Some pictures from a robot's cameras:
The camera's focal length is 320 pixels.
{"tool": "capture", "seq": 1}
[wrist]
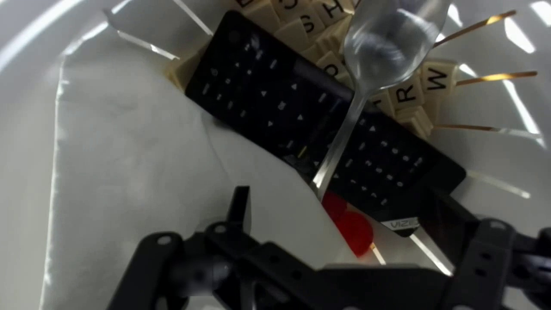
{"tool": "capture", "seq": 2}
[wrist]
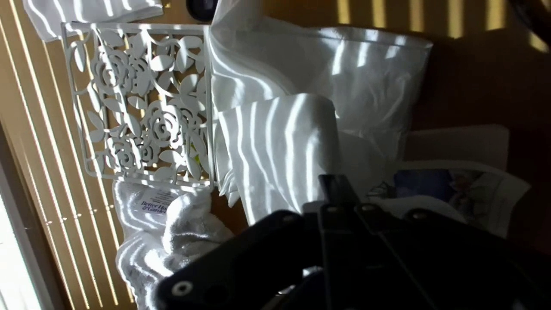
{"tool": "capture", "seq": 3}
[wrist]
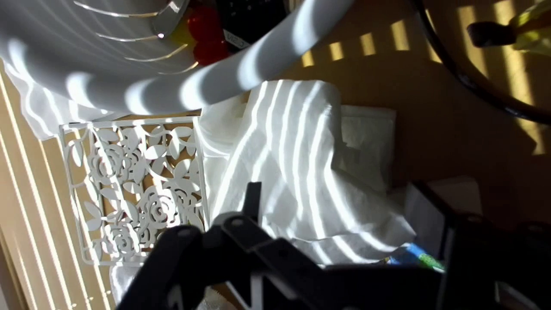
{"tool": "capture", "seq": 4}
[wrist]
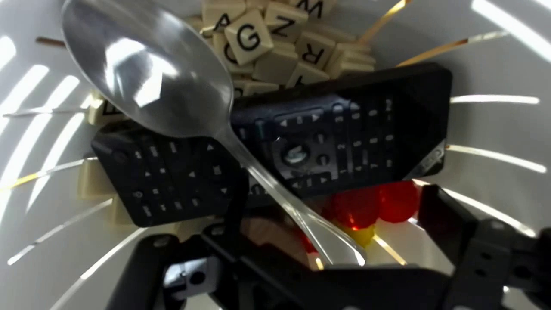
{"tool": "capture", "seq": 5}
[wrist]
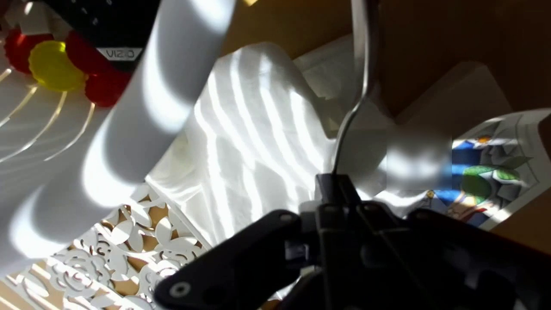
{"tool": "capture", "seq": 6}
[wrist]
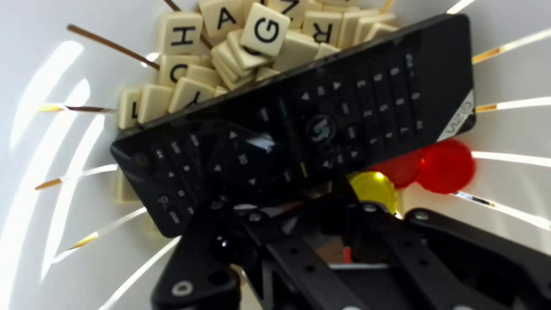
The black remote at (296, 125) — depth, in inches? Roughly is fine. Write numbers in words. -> five inches
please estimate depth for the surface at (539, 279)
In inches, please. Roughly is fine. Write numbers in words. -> four inches
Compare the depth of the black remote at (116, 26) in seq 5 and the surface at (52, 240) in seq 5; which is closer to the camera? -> the surface at (52, 240) in seq 5
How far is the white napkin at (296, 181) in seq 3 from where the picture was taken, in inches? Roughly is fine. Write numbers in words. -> nine inches
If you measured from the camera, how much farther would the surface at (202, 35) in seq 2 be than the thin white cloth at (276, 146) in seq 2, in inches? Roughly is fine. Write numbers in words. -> three inches
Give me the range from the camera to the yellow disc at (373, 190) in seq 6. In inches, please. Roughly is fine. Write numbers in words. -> six inches
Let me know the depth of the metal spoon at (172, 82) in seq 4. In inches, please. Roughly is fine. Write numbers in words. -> five inches
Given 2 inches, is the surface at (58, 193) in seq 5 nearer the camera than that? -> nope
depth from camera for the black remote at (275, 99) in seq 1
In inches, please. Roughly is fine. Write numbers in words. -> seven inches
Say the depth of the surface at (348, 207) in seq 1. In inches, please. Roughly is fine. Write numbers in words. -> eight inches
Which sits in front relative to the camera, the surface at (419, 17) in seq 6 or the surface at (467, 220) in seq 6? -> the surface at (419, 17) in seq 6
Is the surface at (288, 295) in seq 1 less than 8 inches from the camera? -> yep
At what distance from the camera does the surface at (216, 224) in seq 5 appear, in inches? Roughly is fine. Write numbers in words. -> ten inches
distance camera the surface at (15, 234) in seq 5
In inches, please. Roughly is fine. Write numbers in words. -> four inches
